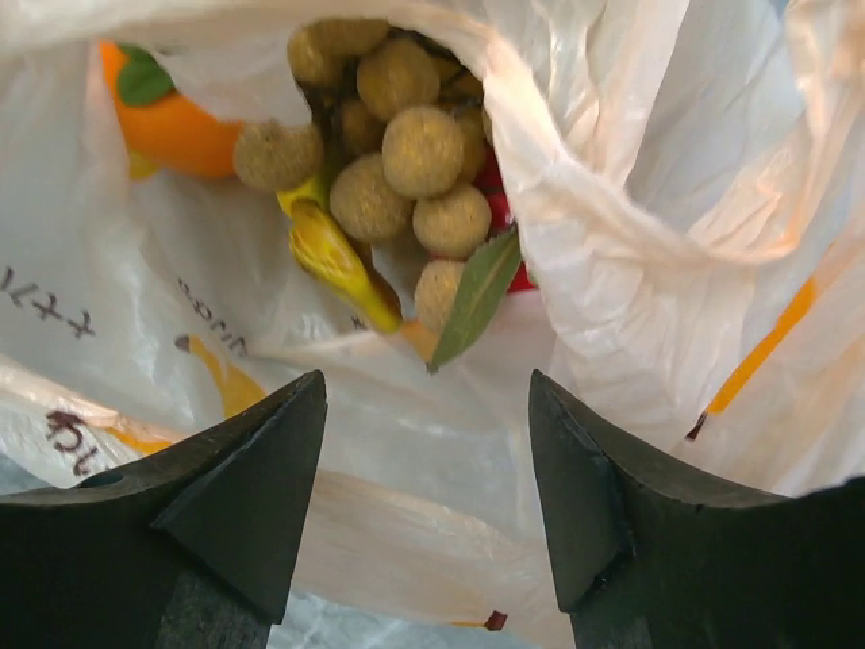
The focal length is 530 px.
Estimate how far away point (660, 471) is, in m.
0.081
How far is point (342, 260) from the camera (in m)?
0.176
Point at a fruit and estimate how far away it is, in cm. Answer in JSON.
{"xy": [422, 148], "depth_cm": 14.5}
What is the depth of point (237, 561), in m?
0.088
